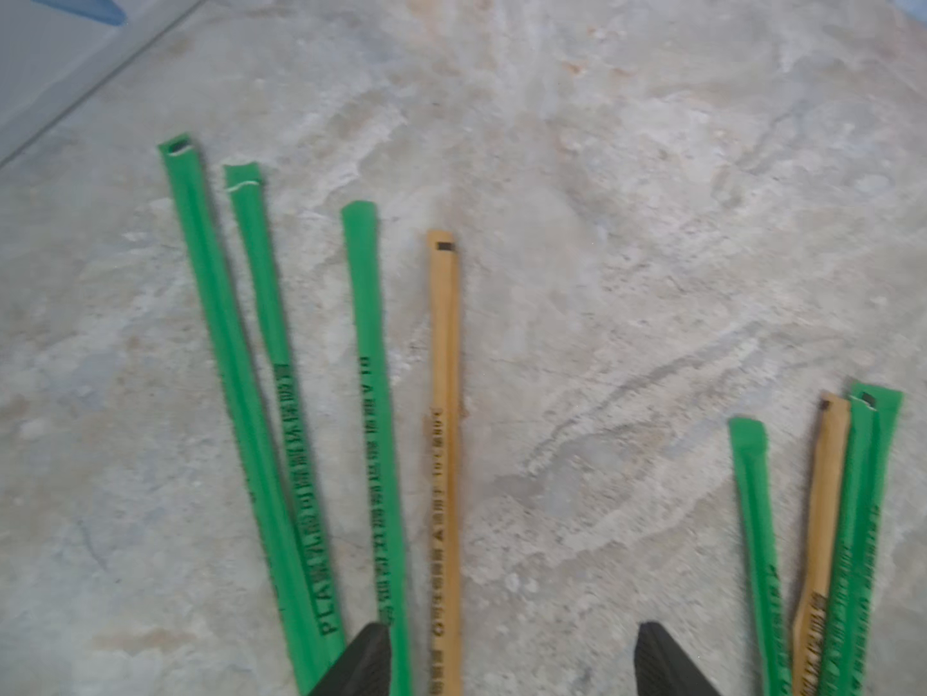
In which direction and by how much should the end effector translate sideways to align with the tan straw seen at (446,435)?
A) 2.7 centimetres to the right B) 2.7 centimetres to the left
B
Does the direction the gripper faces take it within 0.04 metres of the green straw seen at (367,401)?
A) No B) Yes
A
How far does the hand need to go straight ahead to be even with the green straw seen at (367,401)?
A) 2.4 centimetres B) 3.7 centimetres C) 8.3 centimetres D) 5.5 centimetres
C
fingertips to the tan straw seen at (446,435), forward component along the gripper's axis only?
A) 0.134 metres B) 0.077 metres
B
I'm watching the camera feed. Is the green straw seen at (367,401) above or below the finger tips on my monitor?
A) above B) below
A
